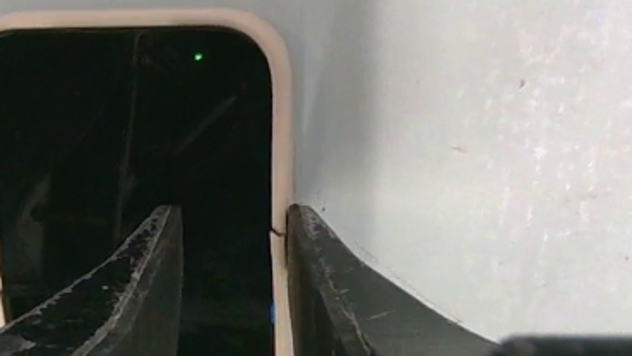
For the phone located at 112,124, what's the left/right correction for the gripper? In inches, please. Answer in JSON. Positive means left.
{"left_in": 1.1}
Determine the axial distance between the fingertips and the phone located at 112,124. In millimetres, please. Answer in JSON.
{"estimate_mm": 20}
